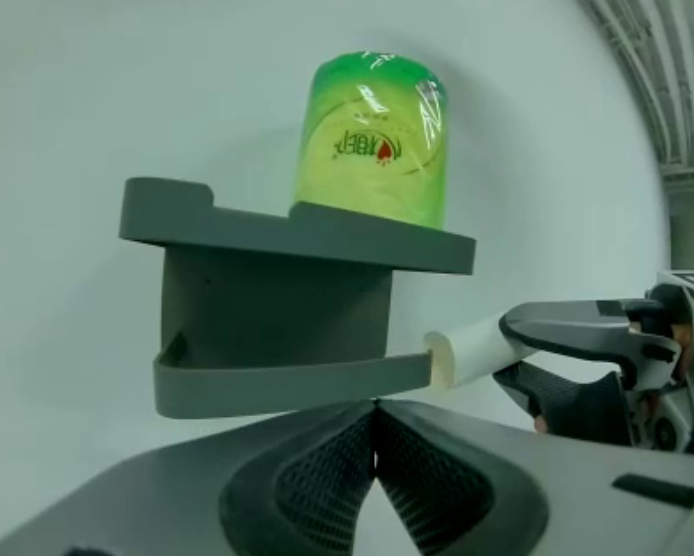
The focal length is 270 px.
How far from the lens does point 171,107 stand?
5.63 inches

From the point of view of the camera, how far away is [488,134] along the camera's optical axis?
26.2 cm

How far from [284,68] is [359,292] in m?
0.183

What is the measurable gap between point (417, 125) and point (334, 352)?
6.43 inches

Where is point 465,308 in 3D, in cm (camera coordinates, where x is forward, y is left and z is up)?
(25.6, -12.1, -3.2)

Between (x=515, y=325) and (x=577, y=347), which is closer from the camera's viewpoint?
(x=577, y=347)

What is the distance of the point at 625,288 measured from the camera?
1.877 feet

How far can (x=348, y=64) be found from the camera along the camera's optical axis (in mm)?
120

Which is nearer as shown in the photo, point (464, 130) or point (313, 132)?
point (313, 132)

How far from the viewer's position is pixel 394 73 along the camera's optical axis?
0.380ft

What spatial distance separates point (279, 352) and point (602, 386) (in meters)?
0.223

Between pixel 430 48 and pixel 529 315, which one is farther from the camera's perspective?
pixel 430 48

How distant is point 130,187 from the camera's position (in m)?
0.075

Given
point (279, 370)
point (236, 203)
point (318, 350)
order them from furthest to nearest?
point (318, 350)
point (236, 203)
point (279, 370)

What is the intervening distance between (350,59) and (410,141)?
0.060m

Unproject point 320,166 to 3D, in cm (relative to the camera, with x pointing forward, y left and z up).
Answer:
(12.4, 1.4, 5.4)

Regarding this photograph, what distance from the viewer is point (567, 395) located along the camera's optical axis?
0.139m

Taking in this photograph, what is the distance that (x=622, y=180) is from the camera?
1.779ft

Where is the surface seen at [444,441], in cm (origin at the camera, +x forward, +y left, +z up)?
(6.7, -2.7, -4.7)

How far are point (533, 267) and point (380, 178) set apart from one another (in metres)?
0.305

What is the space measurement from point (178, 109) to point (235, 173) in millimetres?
60

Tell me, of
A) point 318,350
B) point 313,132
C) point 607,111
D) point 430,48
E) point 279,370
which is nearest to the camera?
point 279,370

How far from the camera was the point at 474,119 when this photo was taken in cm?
25.1
